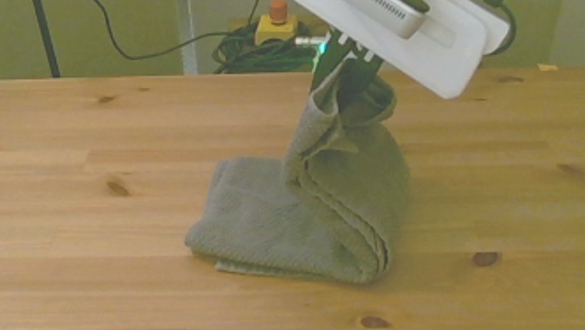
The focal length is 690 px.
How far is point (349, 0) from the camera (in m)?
0.60
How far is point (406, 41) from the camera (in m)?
0.59
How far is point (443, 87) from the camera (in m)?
0.59
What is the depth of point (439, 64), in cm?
58.9
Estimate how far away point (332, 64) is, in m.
0.64
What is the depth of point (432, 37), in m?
0.58
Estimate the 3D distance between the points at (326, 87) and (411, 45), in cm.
9.2
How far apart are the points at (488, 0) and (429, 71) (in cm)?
7.5
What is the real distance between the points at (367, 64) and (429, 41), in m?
0.06
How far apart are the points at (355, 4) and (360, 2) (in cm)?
0.5
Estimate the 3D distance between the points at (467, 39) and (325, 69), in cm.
13.3
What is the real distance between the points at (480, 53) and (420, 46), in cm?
4.9
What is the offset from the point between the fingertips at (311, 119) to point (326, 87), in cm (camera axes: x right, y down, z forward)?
1.3, -2.9, -2.9
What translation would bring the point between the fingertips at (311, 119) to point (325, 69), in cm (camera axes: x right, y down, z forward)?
1.1, -4.5, -3.4
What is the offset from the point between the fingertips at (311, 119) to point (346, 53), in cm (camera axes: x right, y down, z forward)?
2.9, -5.9, -4.7
